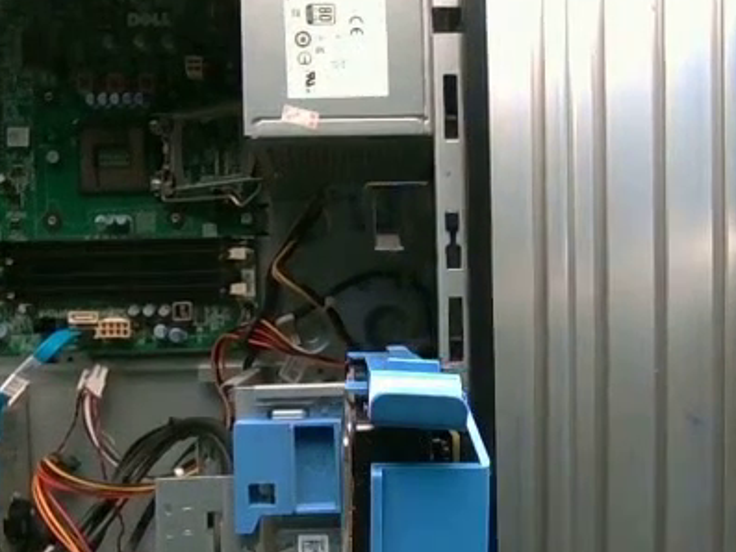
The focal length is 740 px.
the depth at the surface at <685, 491>? I need it in centimetres.
Approximately 47.4 centimeters
Is the surface at <151, 69> or is the surface at <355, 432> the farther one from the camera?
The surface at <151, 69>
Along the camera's depth axis, how much farther is the surface at <568, 315> than the surface at <301, 517>? I need it in centimetres.
Approximately 18.0 centimeters
what depth is the surface at <473, 482> at
I need it in centimetres.
Approximately 11.9 centimeters
I'm wondering how far the surface at <473, 482> is from the surface at <151, 69>. I need it in centimetres.
Approximately 39.9 centimeters
distance from camera to the surface at <351, 128>? I need it in centimetres.
Approximately 31.6 centimeters
